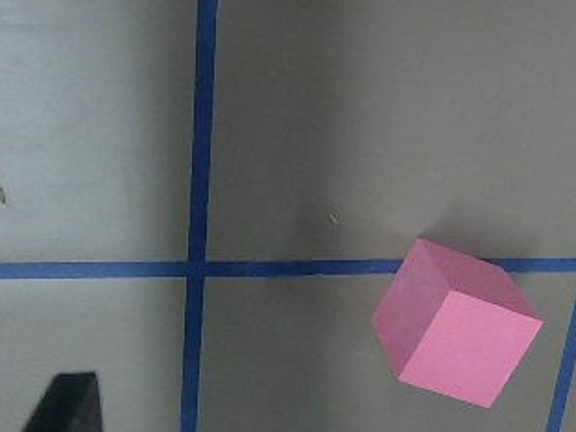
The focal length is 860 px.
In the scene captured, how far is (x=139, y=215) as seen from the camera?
46.5 cm

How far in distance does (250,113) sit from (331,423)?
0.21 meters

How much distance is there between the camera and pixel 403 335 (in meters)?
0.47

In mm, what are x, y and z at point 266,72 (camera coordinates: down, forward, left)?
(-74, 442, 11)

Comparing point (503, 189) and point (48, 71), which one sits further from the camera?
point (503, 189)

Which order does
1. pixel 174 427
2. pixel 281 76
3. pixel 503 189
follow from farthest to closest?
pixel 174 427 > pixel 503 189 > pixel 281 76

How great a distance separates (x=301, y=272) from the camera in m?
0.50

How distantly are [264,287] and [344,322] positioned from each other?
0.06m

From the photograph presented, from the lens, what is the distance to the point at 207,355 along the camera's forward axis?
1.674 ft

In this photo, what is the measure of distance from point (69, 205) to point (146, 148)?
5.2cm

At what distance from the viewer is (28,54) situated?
42.0cm

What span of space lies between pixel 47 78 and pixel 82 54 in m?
0.02

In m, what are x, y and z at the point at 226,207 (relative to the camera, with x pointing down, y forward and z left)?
(-0.005, 0.471, 0.034)

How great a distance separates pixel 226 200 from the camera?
469mm

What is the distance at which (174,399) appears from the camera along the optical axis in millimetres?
519

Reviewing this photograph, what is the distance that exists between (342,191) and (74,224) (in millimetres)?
146

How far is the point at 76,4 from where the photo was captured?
413mm

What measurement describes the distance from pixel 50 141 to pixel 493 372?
264 mm

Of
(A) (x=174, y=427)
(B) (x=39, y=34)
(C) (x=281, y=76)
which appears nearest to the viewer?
(B) (x=39, y=34)

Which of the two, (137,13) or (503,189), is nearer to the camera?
(137,13)

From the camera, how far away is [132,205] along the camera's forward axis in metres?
0.46

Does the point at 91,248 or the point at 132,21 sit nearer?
the point at 132,21

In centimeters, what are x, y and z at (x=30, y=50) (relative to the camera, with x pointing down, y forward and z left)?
(-8.1, 41.9, 12.6)
